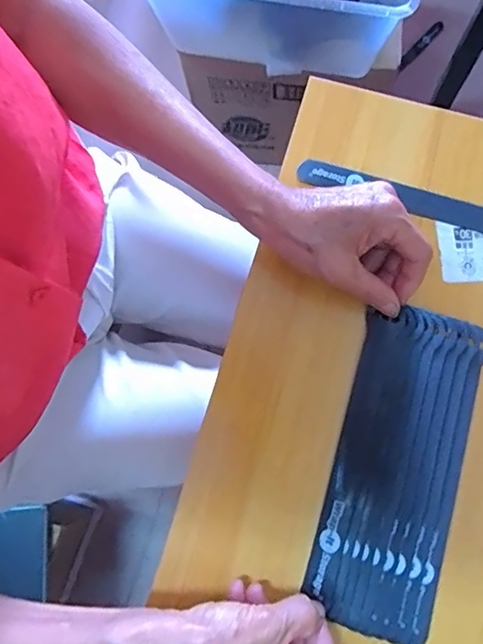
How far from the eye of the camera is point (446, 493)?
34.2cm

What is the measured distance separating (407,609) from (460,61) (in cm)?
105.1

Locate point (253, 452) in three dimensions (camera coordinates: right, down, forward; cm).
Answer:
(0.9, 8.5, 35.7)

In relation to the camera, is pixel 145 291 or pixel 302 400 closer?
pixel 302 400

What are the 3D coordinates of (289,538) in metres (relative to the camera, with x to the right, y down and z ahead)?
(0.031, 0.135, 0.344)

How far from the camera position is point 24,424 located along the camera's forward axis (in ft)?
1.267

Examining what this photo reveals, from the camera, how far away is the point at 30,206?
27.9 centimetres

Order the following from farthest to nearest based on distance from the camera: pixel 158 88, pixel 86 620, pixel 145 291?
pixel 145 291, pixel 158 88, pixel 86 620

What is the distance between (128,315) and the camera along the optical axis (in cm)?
52.8

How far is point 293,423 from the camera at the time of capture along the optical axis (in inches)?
14.09

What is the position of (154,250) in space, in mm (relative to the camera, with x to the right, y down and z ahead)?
(-77, -64, 473)

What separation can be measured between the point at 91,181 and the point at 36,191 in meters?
0.151

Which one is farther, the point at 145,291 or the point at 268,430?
the point at 145,291

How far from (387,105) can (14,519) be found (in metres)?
0.611

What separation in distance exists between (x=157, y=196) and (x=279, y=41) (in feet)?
0.858

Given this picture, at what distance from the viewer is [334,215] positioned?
1.041ft

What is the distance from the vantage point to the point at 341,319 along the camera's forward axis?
0.359m

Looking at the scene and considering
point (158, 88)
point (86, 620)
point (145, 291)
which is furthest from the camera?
point (145, 291)

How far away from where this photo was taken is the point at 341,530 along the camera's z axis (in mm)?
340

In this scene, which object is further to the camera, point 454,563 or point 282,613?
point 454,563

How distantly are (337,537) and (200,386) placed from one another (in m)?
0.162

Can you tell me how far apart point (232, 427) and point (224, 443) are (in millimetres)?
11

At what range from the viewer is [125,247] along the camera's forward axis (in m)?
0.486
